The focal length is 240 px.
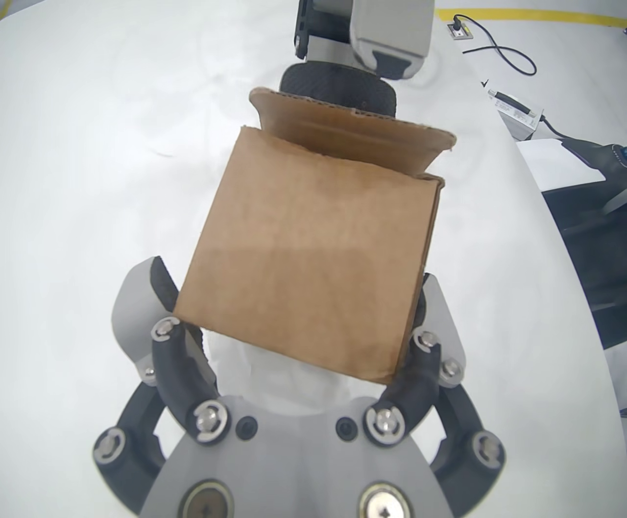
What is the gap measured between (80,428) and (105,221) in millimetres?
145

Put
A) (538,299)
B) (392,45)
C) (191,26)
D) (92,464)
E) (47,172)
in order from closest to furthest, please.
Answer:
1. (392,45)
2. (92,464)
3. (538,299)
4. (47,172)
5. (191,26)

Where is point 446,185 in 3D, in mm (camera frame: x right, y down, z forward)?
(118, -62, 185)

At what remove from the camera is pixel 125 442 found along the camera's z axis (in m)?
0.061

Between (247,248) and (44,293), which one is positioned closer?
(247,248)

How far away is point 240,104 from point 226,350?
205 millimetres

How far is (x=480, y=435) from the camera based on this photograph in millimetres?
62

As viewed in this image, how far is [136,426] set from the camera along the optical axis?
0.225 feet

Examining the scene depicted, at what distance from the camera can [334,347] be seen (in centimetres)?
7.9

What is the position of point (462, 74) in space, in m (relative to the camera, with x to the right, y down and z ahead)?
(0.162, -0.187, 0.217)

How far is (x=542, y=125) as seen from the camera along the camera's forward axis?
2.785ft

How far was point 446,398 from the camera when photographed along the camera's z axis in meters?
0.075

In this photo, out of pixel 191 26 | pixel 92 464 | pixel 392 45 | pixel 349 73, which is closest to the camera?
pixel 392 45

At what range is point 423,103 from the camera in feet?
0.677

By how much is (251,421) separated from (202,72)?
0.282 metres

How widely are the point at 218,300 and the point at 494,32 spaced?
1786 mm

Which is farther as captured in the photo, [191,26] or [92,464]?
[191,26]

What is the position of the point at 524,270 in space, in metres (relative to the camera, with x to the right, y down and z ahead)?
(0.168, 0.005, 0.166)

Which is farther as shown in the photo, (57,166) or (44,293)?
(57,166)

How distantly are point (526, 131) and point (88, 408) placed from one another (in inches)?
53.24

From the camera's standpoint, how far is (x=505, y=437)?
5.36 inches

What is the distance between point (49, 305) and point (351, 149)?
0.227m

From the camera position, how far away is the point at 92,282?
0.536 ft
